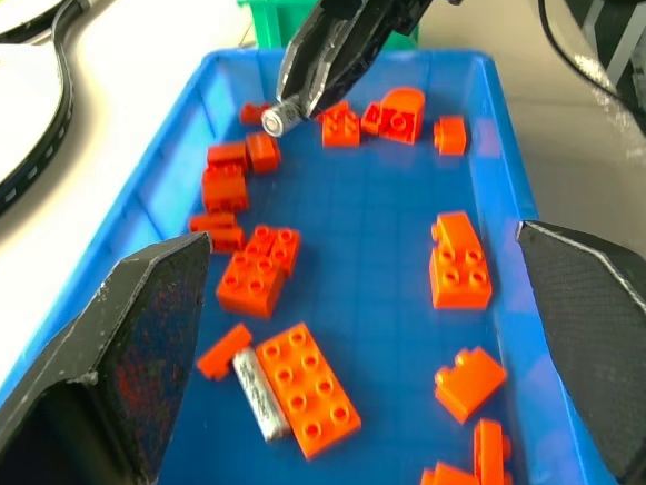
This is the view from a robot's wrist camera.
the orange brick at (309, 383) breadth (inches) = 1.2
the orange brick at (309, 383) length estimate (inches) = 2.4
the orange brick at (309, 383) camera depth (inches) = 8.6
